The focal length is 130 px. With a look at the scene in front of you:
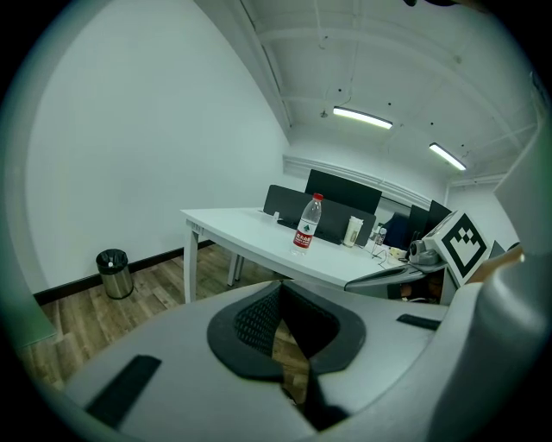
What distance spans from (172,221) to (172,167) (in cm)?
51.5

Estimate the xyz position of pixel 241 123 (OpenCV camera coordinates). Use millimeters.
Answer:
(-519, -1314, 1513)

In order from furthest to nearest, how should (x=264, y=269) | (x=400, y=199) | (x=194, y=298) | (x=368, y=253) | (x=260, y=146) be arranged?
(x=400, y=199), (x=260, y=146), (x=264, y=269), (x=368, y=253), (x=194, y=298)

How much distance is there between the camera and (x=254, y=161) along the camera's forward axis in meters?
2.153

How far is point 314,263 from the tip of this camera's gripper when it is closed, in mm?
365

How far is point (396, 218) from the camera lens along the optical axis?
133.7 cm

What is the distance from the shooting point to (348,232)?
2.540 feet

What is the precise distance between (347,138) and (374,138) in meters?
0.819

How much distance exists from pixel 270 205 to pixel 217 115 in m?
1.201

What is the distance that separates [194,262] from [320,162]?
3.560 metres

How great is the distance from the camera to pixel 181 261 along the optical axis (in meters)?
1.190

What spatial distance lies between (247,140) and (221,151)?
1.950 feet

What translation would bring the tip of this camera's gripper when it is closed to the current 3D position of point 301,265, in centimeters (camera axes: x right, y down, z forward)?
(6.4, 9.6, 29.5)

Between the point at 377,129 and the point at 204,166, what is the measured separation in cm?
400.8

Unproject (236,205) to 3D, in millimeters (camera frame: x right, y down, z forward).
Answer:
(-686, -214, 2055)

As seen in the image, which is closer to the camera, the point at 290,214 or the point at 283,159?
the point at 290,214

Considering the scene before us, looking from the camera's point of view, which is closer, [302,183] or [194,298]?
[194,298]

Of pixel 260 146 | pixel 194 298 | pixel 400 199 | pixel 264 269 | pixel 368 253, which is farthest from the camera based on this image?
pixel 400 199

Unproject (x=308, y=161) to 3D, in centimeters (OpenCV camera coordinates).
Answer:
(80.9, -158.4, 339.8)

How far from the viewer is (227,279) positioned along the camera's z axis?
1222 millimetres

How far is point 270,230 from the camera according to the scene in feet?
2.240

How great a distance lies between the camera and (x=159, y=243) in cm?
99.4

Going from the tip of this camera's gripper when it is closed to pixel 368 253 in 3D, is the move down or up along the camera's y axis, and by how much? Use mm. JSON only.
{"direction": "down", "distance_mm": 177}

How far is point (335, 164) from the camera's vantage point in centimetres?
318.8

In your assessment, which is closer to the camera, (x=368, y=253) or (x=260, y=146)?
(x=368, y=253)

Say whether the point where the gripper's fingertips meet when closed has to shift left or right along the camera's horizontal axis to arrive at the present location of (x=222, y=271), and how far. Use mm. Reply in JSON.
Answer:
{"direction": "left", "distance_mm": 632}

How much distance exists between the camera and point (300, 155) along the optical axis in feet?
11.808
